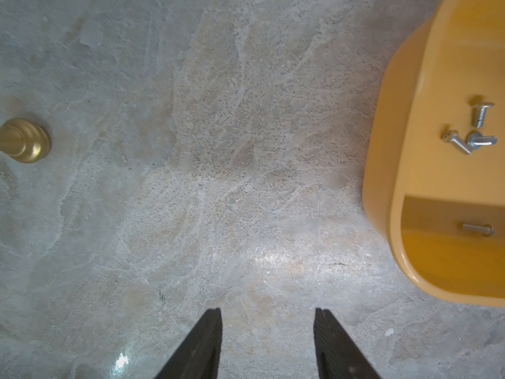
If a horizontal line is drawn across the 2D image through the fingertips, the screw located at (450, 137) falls above it.
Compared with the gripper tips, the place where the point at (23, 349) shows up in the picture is lower.
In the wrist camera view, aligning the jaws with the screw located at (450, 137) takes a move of 131 mm to the right and 50 mm up.
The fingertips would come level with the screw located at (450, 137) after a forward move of 96 mm.
